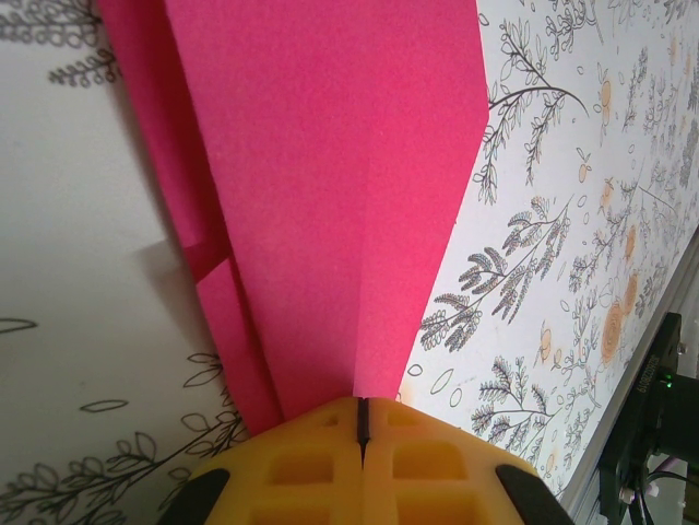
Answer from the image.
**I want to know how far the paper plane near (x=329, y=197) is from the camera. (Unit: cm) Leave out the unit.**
7.9

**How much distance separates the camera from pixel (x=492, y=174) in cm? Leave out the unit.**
12.8

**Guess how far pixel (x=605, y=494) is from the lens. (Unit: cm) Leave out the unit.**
28.6

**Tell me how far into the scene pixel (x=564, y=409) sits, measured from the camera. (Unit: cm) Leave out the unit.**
20.7

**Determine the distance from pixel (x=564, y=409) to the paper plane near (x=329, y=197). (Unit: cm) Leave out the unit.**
18.8

